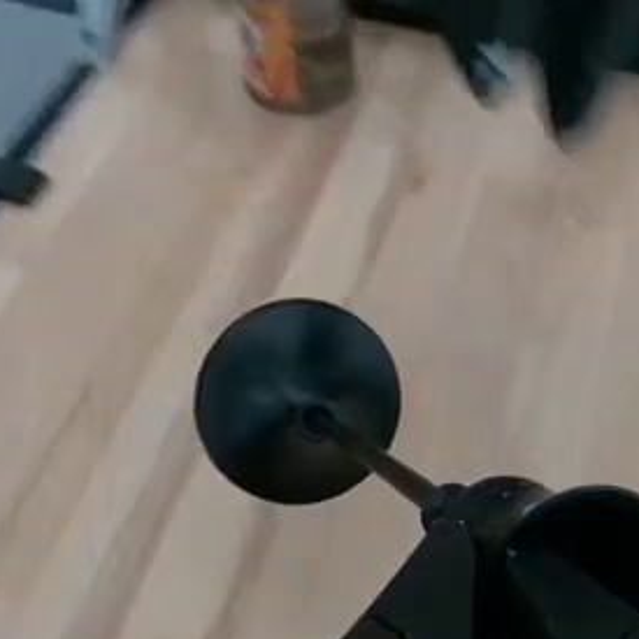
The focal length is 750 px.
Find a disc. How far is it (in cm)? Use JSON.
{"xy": [298, 359], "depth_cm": 17.7}
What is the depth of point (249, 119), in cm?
50.2
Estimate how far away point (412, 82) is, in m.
0.527
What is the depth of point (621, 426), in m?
0.392
